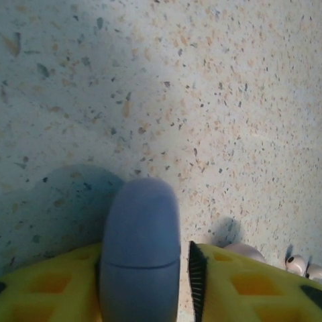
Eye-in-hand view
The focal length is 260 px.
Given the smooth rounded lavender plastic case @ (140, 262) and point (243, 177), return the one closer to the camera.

The smooth rounded lavender plastic case @ (140, 262)

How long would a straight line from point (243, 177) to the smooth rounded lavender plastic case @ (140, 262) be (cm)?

11.7 centimetres

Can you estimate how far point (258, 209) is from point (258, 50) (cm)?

10.5 centimetres

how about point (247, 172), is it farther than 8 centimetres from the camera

Yep

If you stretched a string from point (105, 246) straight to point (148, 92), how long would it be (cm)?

6.1 centimetres

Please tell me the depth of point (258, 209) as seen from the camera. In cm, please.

18.6 centimetres

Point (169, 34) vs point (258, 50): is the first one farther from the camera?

Nope

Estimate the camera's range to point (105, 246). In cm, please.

6.6 centimetres

